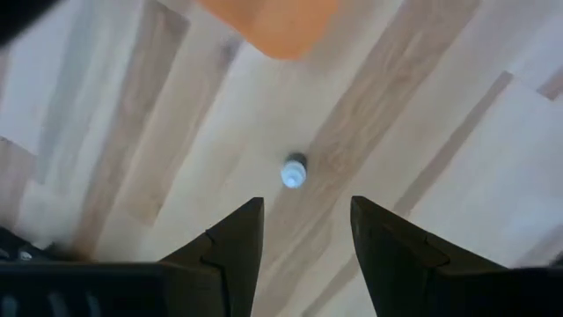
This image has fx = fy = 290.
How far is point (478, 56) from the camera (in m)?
0.203
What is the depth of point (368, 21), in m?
0.206
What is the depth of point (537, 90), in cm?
20.5
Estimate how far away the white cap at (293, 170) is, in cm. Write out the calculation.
Physical size ≈ 2.1 cm
Endpoints: (293, 160), (293, 187)
Size in pixels = 187 - 160 = 27 px
Depth = focal length * physical size / size in pixels = 290 * 2.1 / 27 = 22.6 cm
